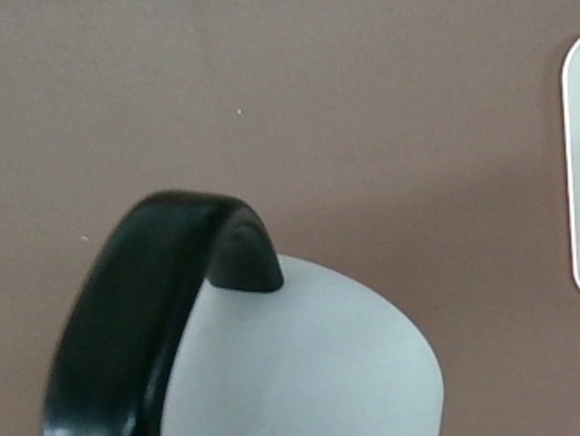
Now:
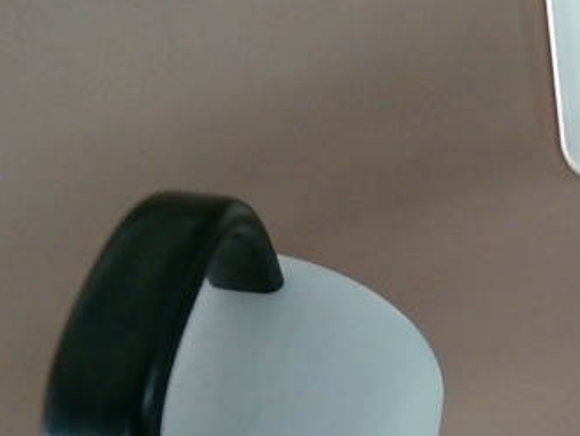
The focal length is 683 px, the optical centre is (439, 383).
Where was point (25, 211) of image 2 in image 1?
hidden
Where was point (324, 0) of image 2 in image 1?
[387, 146]
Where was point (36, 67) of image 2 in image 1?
[145, 182]
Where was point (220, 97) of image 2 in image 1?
[292, 215]
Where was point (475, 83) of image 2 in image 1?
[504, 218]
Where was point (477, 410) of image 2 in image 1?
out of view
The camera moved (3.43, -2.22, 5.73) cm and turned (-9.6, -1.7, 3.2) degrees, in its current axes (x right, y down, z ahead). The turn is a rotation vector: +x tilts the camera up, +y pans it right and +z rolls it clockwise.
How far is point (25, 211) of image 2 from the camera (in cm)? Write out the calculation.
Match in image 1: hidden, so can't triangulate
Estimated depth ≈ 43.9 cm
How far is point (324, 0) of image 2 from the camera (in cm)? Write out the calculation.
Match in image 1: (387, 146)
Lens distortion: small
Without the rotation = (387, 146) rotated by (9.6, 1.7, -3.2) degrees = (387, 12)
Disparity in x = 387 - 324 = 63 px
Pixels from centre = 387 - 439 = -52 px
Depth = (focal length * move right - pixels from centre * move ahead) / disparity = (683 * 3.43 - (-52) * 5.73) / 63 = (2342.69 - (-297.96)) / 63 = 2640.65 / 63 = 41.9 cm
